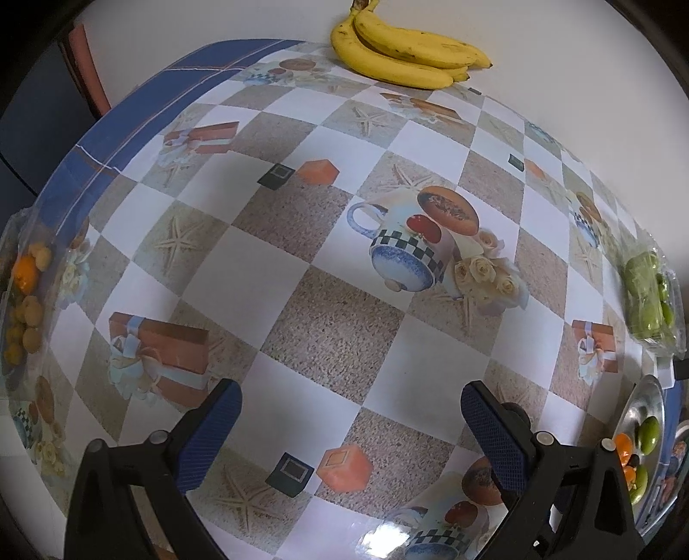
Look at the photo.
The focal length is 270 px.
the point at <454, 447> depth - 14 centimetres
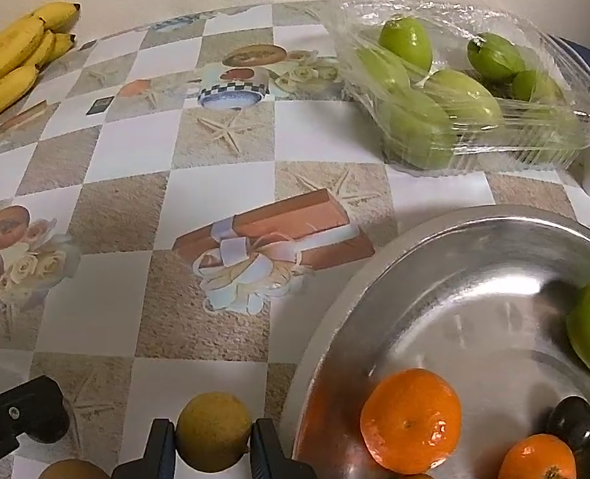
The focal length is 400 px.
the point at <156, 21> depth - 39 centimetres
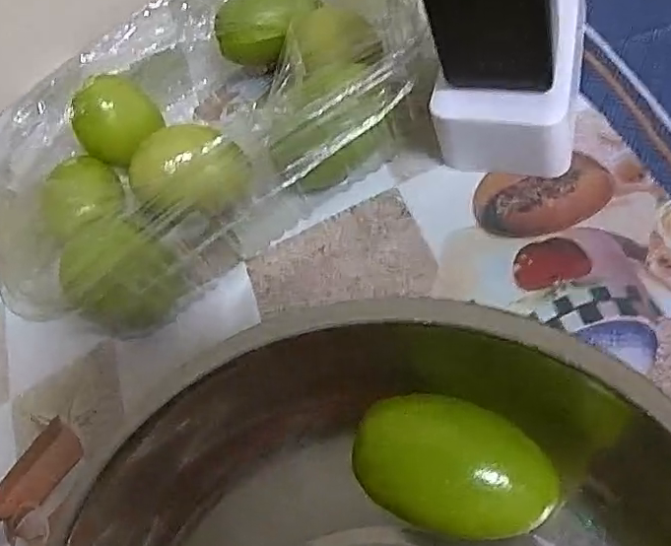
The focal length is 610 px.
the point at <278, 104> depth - 20 centimetres
